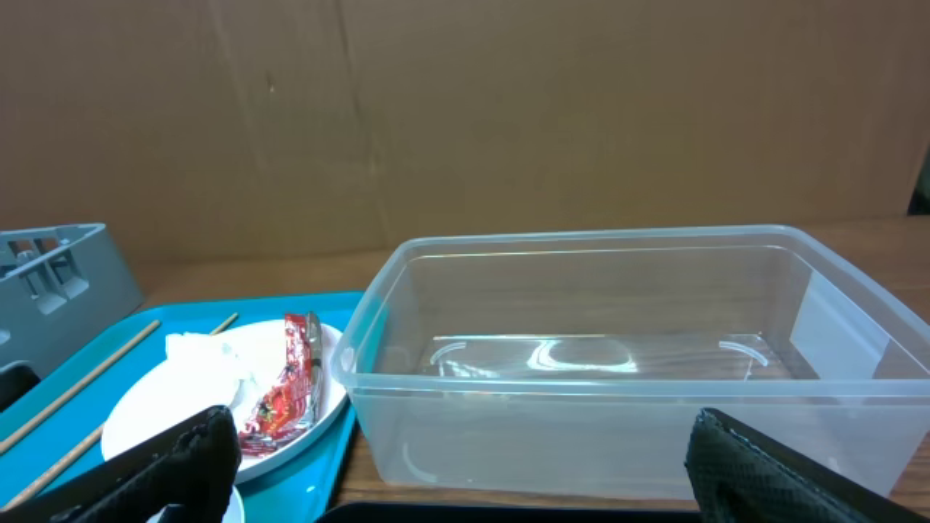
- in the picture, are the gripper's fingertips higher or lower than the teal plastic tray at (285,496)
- higher
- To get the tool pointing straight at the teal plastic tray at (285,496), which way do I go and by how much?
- 0.11 meters left, 0.20 meters down
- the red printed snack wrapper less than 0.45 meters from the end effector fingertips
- yes
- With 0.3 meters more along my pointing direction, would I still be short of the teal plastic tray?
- no
